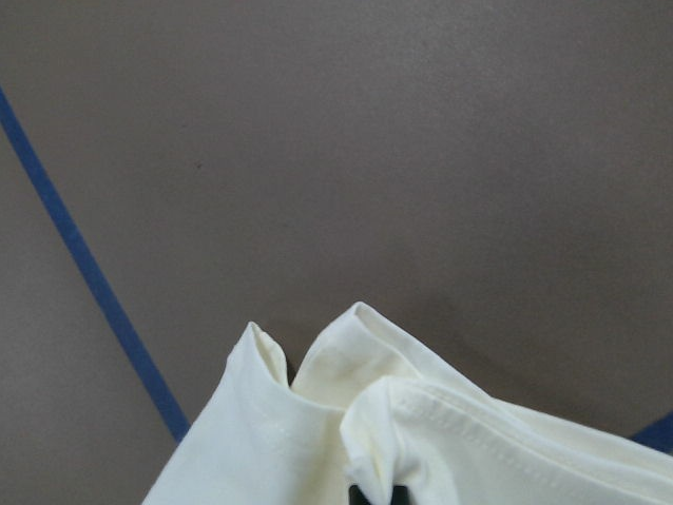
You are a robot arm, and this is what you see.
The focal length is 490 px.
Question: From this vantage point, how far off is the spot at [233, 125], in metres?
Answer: 0.216

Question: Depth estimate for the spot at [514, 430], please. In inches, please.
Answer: 6.0

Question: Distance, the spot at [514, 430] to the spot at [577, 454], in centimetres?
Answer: 2.1

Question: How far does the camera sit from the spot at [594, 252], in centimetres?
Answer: 16.8

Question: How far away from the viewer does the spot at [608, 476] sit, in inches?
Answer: 5.9

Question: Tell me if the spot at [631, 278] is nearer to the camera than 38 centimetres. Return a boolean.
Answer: True

